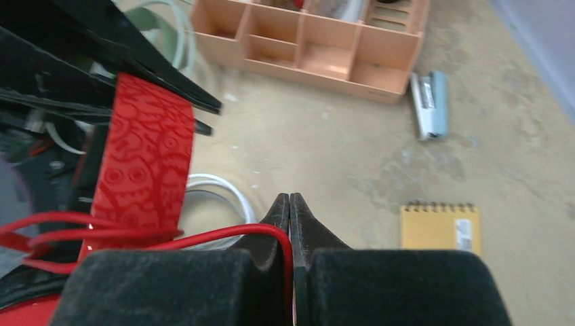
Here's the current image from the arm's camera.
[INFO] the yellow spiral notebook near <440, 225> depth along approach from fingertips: 112mm
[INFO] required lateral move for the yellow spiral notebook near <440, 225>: Right
